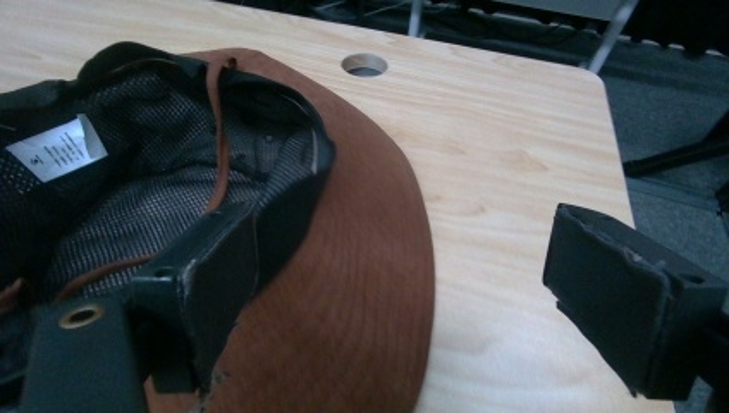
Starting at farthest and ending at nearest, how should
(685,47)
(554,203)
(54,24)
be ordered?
(685,47)
(54,24)
(554,203)

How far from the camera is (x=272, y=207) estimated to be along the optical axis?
0.584ft

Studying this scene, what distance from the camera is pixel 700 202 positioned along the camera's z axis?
112.9cm

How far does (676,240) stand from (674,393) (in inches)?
49.80

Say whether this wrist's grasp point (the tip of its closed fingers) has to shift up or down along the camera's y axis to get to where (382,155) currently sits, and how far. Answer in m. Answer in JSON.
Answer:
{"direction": "up", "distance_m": 0.045}

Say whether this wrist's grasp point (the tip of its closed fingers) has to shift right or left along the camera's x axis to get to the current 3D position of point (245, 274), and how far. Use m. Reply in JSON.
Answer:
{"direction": "left", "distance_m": 0.037}

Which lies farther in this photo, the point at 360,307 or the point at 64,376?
the point at 360,307

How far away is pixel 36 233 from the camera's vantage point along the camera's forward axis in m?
0.22

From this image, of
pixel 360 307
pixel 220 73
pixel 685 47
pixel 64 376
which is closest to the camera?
pixel 64 376

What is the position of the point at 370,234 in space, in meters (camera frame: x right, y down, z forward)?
(0.004, 0.018, 0.236)

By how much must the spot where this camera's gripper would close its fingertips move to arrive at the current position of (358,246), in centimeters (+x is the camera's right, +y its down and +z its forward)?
(-1.2, 1.8, 11.4)

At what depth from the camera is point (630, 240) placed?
7.4 cm

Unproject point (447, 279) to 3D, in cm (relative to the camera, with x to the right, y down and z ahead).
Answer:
(5.3, 4.6, 23.4)

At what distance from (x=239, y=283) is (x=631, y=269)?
0.261 ft

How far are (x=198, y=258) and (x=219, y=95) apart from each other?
0.21 m

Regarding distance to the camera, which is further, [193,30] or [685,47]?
[685,47]

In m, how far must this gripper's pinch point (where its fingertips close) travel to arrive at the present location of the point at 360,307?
0.11

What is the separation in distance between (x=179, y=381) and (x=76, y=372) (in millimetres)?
21

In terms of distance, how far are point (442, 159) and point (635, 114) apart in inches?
59.99

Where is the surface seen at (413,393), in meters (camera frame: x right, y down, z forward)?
(0.025, 0.094, 0.187)

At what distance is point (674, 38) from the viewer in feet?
5.73

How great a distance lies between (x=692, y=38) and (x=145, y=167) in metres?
2.33

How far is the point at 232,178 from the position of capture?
27.6cm

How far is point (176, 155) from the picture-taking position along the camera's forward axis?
0.28 meters

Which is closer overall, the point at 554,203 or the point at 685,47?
the point at 554,203

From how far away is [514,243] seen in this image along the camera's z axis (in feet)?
0.83

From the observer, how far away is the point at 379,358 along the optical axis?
193 millimetres
